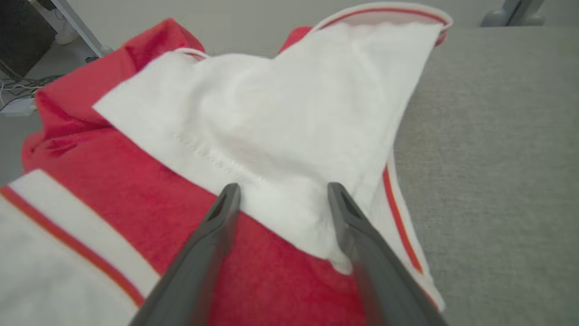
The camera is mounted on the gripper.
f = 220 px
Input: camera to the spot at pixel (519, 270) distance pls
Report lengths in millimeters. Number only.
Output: 85
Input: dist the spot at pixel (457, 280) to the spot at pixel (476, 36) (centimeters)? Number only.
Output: 20.5
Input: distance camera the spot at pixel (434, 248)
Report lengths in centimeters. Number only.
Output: 9.4
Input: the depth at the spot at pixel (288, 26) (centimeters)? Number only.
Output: 48.6
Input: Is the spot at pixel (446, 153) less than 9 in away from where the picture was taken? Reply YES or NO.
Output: YES
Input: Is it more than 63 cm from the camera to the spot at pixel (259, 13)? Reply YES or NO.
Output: NO
